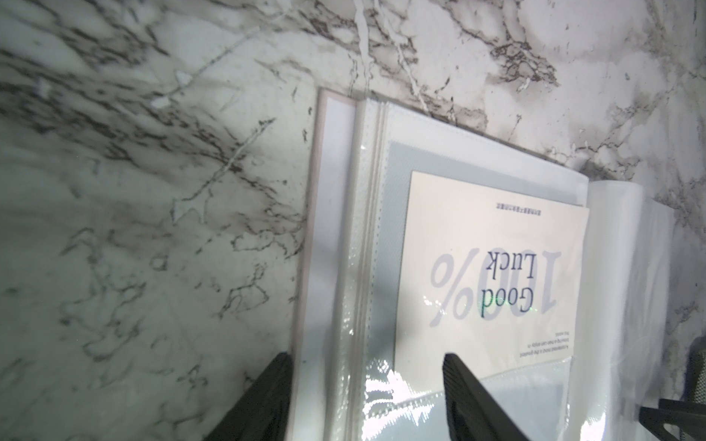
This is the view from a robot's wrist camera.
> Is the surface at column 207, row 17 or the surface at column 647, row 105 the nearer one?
surface at column 207, row 17
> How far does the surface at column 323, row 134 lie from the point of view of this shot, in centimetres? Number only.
9.4
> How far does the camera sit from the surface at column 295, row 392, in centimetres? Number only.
9.1
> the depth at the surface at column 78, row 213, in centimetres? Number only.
6.9
